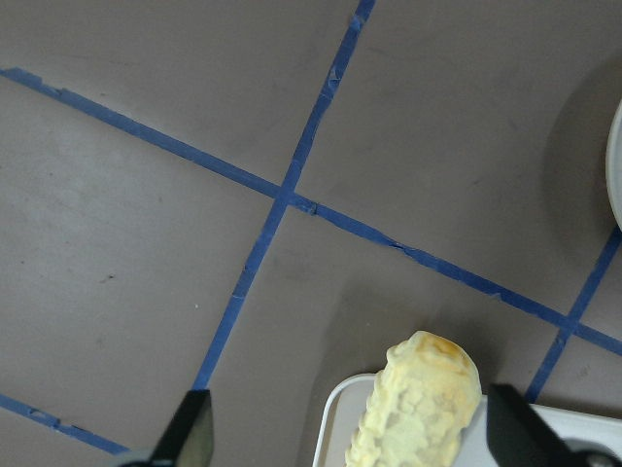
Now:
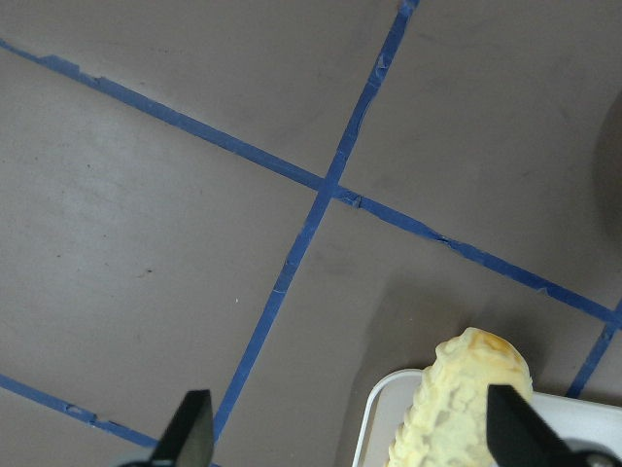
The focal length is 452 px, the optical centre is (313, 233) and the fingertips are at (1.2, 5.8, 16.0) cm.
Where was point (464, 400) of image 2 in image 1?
[412, 402]
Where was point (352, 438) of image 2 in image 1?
[312, 443]
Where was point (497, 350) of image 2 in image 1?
[444, 353]
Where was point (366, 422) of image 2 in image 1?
[324, 427]
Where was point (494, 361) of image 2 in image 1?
[441, 364]
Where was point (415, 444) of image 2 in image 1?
[368, 447]
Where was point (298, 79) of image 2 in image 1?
[254, 90]
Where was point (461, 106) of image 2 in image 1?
[411, 117]
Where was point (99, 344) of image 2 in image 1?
[62, 349]
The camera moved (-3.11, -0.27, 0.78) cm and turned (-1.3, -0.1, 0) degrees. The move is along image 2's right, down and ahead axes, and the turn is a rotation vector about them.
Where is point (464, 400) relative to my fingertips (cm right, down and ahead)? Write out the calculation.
Match in image 1: (412, 402)
Lens distortion: small
Corrected for the turn = (412, 402) rotated by (1.3, 0.1, 0) degrees = (412, 390)
Shift in x = 412 − 464 = -52 px
Pixels from centre = 412 − 313 = 99 px
Depth = (focal length × move right − pixels from centre × move ahead) / shift = (452 × (-3.11) − 99 × 0.78) / (-52) = (-1405.72 − 77.22) / (-52) = -1482.94 / (-52) = 28.5 cm
Right of the camera = (x − centre x) × depth / focal length = (464 − 313) × 28.5 / 452 = 9.5 cm
Down from the camera = (y − centre y) × depth / focal length = (400 − 233) × 28.5 / 452 = 10.5 cm
Offset = (right, down, depth) − fingertips = (9.5, 10.5, 28.5) − (1.2, 5.8, 16.0) = (8.3, 4.7, 12.5) cm
Between the fingers? no
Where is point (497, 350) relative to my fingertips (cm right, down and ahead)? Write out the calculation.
Match in image 1: (444, 353)
Lens distortion: small
Corrected for the turn = (444, 353) rotated by (1.3, 0.1, 0) degrees = (444, 342)
Shift in x = 444 − 497 = -53 px
Pixels from centre = 444 − 313 = 131 px
Depth = (focal length × move right − pixels from centre × move ahead) / shift = (452 × (-3.11) − 131 × 0.78) / (-53) = (-1405.72 − 102.18) / (-53) = -1507.9 / (-53) = 28.5 cm
Right of the camera = (x − centre x) × depth / focal length = (497 − 313) × 28.5 / 452 = 11.6 cm
Down from the camera = (y − centre y) × depth / focal length = (350 − 233) × 28.5 / 452 = 7.4 cm
Offset = (right, down, depth) − fingertips = (11.6, 7.4, 28.5) − (1.2, 5.8, 16.0) = (10.4, 1.6, 12.5) cm
Between the fingers? no
